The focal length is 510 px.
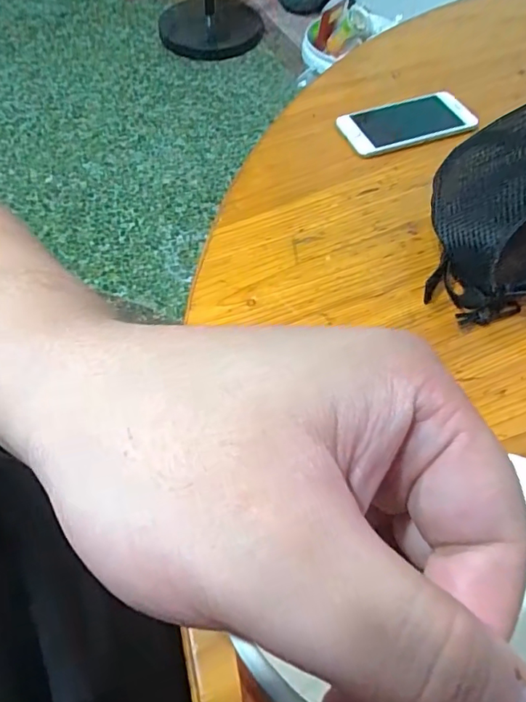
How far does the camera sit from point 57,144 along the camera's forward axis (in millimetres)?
1699

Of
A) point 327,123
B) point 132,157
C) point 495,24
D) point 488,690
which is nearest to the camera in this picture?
point 488,690

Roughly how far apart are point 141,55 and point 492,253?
2.113 metres

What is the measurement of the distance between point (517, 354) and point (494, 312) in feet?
0.124

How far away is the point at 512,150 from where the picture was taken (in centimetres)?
39.2

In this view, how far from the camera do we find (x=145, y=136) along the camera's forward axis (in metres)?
1.708

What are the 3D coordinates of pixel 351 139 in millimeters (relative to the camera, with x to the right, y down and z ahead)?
(86, -205, 491)

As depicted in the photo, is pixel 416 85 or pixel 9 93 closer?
pixel 416 85

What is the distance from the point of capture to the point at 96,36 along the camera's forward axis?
6.831 feet

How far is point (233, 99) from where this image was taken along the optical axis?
1768 millimetres

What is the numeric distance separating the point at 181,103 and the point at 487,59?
1442 millimetres

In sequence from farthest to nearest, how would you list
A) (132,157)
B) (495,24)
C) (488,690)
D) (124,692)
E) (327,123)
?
1. (132,157)
2. (495,24)
3. (327,123)
4. (124,692)
5. (488,690)

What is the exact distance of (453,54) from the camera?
0.577 m

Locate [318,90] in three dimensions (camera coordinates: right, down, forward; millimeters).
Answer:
(60, -282, 548)

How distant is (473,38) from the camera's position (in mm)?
589

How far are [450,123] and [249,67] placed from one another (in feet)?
5.286

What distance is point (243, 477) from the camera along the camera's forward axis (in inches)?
3.57

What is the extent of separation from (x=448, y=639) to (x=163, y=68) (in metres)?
2.174

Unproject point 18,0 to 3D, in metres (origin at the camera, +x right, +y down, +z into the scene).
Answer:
(-1.057, -1.516, 2.188)

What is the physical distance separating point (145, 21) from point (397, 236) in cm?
210.5

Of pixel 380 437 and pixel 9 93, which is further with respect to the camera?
pixel 9 93

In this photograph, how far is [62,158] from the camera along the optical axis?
1692 mm

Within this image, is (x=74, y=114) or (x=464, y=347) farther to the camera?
(x=74, y=114)
